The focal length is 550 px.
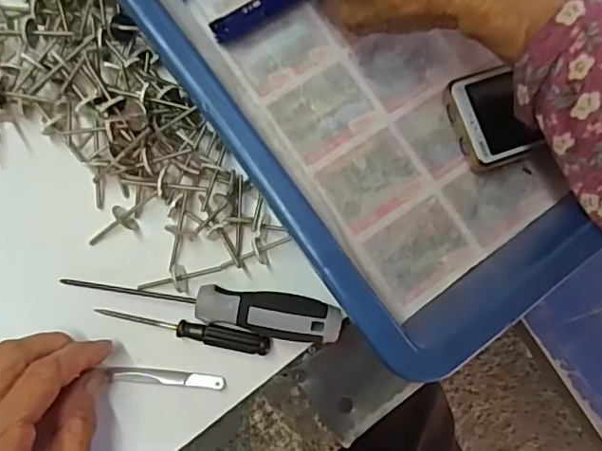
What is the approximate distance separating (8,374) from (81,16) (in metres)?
0.195

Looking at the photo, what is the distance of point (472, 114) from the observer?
312 mm

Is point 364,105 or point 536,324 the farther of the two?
point 536,324

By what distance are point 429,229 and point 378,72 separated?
9.9 cm

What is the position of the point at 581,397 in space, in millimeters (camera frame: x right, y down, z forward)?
(461, 283, 891)

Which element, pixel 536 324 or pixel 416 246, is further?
pixel 536 324

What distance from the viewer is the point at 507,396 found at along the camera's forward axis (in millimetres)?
1007

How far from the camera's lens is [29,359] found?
255mm

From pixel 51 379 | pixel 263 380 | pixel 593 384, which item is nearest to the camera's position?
pixel 51 379

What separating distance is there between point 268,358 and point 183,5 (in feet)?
0.671

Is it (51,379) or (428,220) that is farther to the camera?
(428,220)

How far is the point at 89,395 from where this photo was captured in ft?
0.903

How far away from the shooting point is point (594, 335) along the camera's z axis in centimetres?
89.4

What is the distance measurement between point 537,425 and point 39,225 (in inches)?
36.50

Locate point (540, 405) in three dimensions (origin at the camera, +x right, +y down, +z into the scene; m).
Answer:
(0.447, 0.334, 1.012)

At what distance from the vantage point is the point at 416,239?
1.029ft

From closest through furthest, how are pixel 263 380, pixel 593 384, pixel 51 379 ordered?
1. pixel 51 379
2. pixel 263 380
3. pixel 593 384

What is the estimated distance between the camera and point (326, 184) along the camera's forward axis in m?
0.313

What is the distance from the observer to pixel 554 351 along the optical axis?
0.910 metres

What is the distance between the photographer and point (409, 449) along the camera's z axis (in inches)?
14.25

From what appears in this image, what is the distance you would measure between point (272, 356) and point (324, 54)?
0.177 m

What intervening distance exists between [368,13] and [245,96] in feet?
0.260

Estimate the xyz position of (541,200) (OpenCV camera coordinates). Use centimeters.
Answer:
(14.2, -1.5, 32.0)
